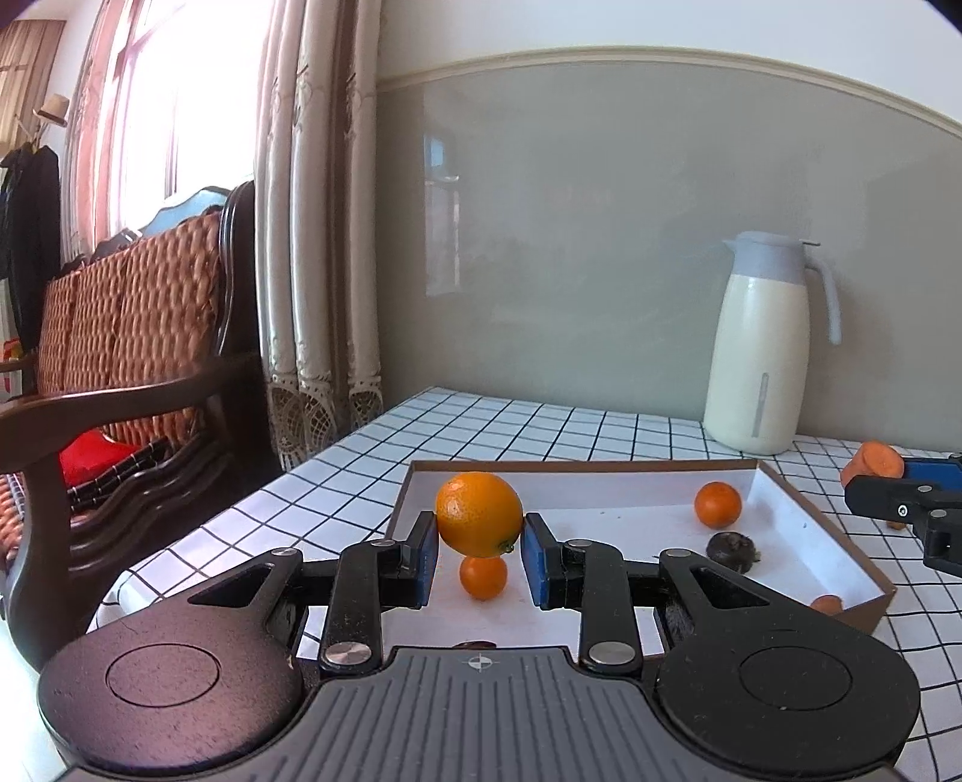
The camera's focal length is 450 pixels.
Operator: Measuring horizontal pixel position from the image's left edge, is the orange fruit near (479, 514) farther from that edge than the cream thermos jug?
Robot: no
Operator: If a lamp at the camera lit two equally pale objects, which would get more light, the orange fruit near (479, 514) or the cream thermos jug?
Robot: the orange fruit
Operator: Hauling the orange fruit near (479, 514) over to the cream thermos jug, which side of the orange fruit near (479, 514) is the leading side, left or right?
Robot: right
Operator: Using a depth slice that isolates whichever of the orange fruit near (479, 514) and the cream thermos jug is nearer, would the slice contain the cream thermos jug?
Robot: no
